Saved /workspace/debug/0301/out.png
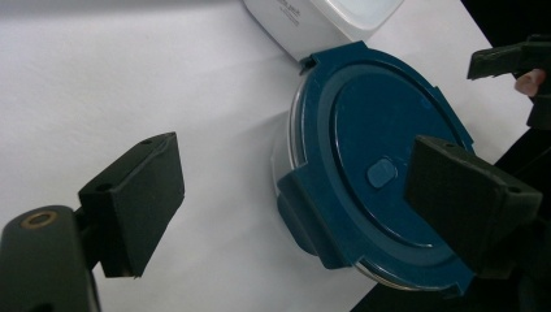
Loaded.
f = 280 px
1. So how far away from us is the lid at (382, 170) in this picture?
149 mm.
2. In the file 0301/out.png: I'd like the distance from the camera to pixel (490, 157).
352 mm.
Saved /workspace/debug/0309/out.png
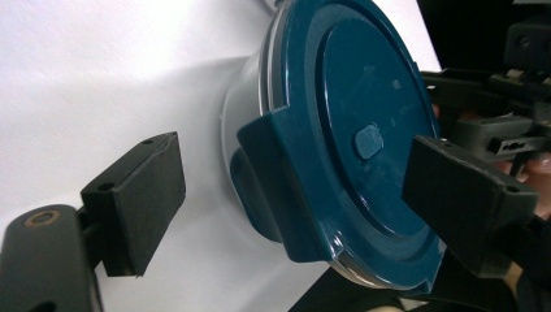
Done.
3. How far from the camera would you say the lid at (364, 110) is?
125 mm.
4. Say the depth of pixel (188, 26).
150 mm.
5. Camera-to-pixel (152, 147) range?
84 mm.
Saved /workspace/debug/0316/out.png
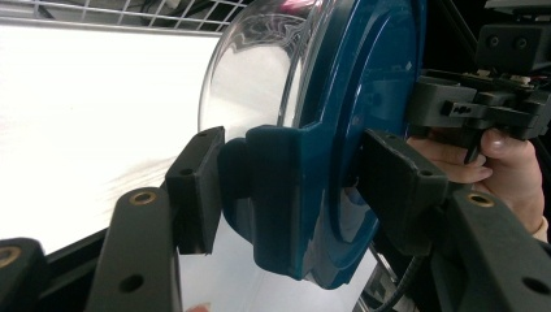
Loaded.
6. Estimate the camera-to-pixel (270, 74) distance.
113 mm.
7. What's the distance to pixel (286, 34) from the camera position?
108 mm.
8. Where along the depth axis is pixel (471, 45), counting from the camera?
1051 mm.
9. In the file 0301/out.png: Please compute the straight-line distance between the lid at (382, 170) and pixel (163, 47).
164 mm.
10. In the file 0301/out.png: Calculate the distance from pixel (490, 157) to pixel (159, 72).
389 mm.
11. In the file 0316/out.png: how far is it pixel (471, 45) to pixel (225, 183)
1285 mm.
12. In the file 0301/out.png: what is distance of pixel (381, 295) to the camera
205 mm.
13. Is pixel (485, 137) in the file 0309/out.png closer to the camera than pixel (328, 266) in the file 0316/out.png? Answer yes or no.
No.
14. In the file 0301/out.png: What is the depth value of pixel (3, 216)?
126 mm.
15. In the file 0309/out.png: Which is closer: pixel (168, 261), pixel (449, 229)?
Pixel (449, 229).
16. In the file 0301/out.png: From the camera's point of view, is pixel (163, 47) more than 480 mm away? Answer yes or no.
No.
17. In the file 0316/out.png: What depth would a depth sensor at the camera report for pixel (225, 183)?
98 mm.
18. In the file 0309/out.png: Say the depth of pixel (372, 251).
105 mm.
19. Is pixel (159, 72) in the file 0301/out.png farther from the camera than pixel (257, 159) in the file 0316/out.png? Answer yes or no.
Yes.
